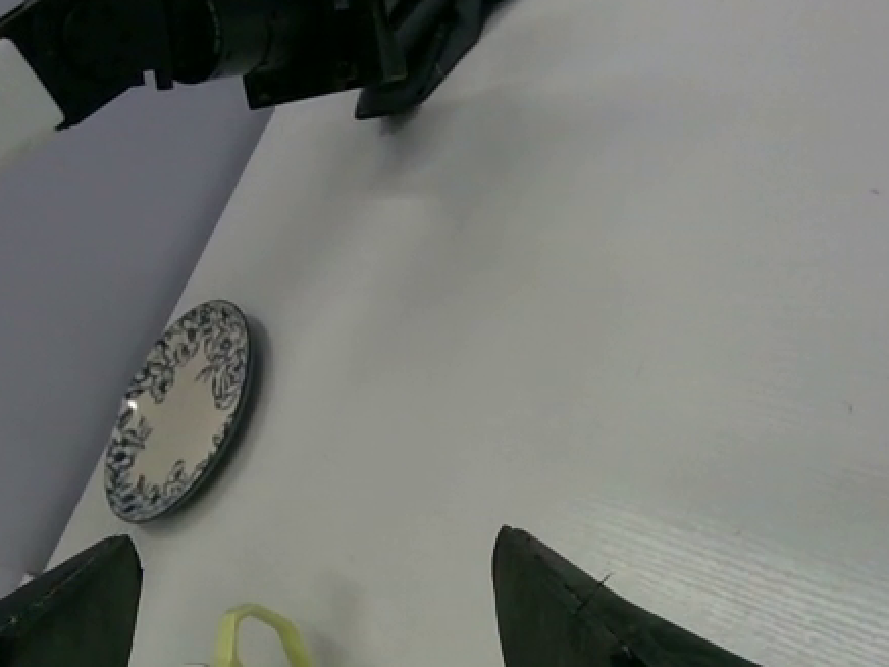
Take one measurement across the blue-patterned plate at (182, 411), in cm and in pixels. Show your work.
Real size ~ 20.6 cm
Opposite edges: (133, 522), (232, 305)
Apparent size = sqrt((232 - 133)**2 + (522 - 305)**2) = 239 px
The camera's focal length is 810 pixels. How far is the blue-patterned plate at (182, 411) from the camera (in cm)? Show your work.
Distance = focal length * real size / apparent size = 810 * 20.6 / 239 = 69.8 cm
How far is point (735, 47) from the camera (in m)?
0.440
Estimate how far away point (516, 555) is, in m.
0.133
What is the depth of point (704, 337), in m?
0.388
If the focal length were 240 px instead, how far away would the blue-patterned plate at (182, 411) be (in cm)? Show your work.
Distance = focal length * real size / apparent size = 240 * 20.6 / 239 = 20.7 cm
